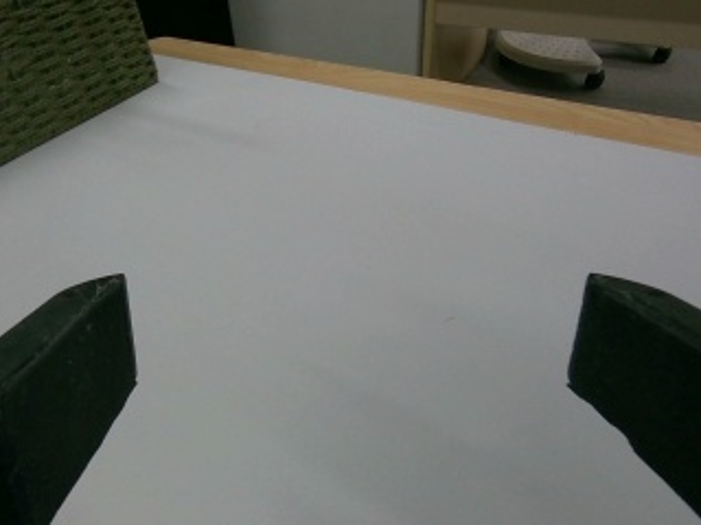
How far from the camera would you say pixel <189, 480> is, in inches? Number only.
7.9

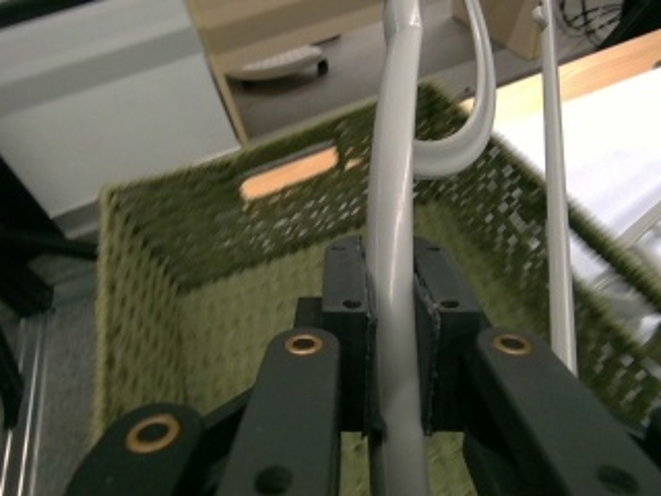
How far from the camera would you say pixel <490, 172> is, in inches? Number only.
11.8

